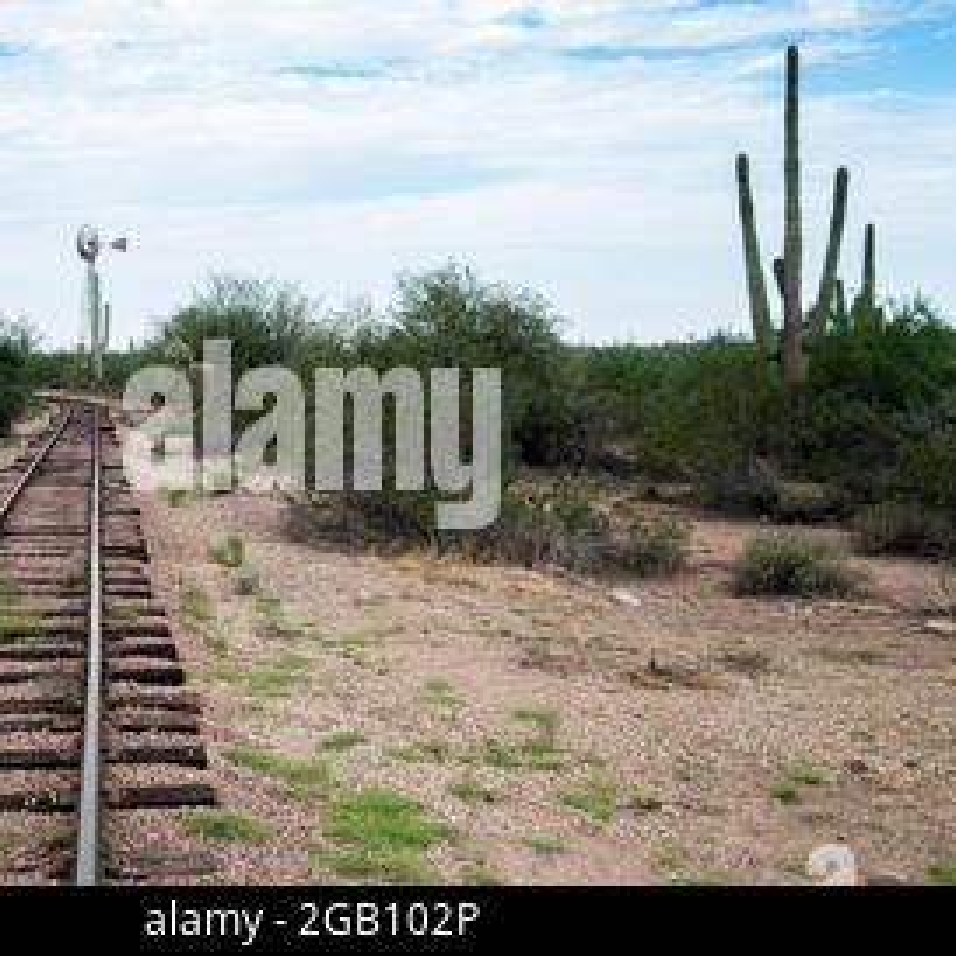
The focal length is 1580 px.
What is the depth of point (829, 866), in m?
6.750
